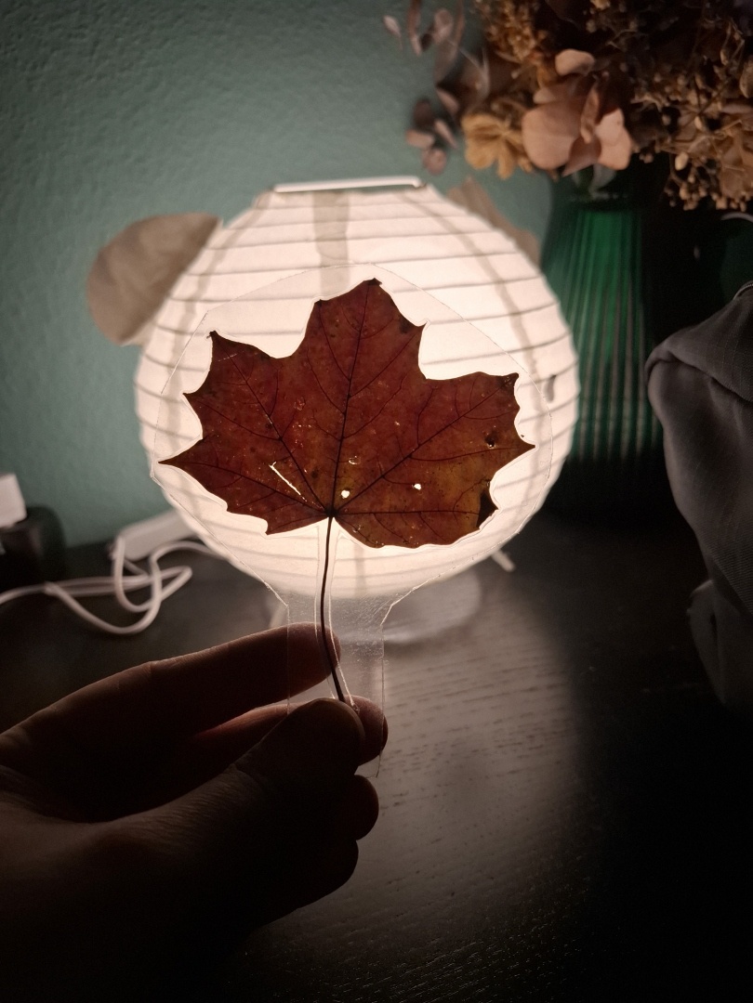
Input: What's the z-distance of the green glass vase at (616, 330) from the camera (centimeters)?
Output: about 58.0 cm
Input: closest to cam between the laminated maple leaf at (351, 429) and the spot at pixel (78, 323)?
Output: the laminated maple leaf at (351, 429)
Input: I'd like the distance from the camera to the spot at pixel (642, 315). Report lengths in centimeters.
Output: about 57.4 cm
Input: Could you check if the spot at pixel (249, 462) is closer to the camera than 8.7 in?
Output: no
